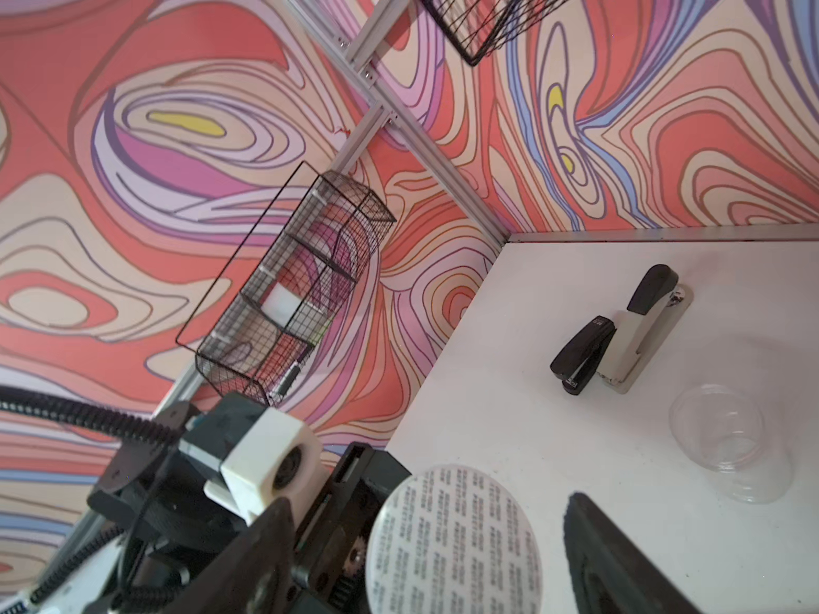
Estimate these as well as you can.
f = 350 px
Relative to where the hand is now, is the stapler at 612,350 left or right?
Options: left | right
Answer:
right
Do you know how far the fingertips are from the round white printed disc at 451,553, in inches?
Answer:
0.7 in
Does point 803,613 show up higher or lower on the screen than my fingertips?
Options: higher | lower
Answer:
lower
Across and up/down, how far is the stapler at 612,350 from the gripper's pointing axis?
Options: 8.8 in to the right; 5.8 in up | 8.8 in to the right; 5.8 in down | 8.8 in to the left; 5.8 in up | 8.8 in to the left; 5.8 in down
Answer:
8.8 in to the right; 5.8 in down
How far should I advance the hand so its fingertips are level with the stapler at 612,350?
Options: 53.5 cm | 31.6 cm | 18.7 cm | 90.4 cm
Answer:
31.6 cm
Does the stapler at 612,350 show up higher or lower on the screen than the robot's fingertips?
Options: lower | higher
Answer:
higher
